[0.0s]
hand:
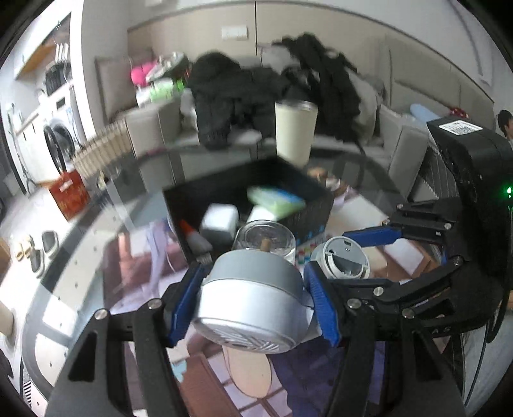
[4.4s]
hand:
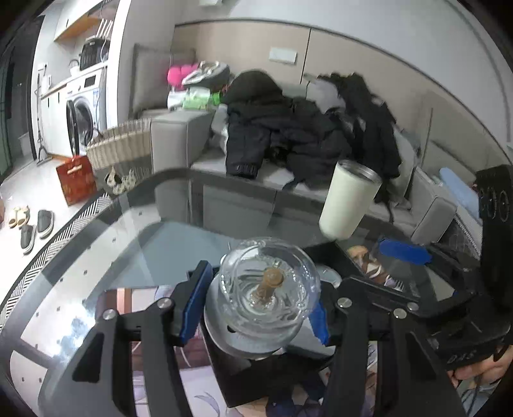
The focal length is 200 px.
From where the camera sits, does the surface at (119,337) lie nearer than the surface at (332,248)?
yes
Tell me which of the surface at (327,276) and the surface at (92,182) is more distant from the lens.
The surface at (92,182).
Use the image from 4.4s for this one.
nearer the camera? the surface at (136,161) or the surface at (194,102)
The surface at (194,102) is closest.
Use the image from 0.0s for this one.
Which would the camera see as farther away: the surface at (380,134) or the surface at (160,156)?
My answer is the surface at (380,134).
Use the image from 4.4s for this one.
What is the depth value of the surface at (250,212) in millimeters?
Depth: 395 mm.
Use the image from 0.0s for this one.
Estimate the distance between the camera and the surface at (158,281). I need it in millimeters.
It's about 207 mm away.
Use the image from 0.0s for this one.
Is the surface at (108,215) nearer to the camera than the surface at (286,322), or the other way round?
It's the surface at (286,322).
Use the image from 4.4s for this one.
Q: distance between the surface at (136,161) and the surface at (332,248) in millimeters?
972 mm
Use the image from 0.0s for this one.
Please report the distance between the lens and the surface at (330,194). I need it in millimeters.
I'd say 208 mm.
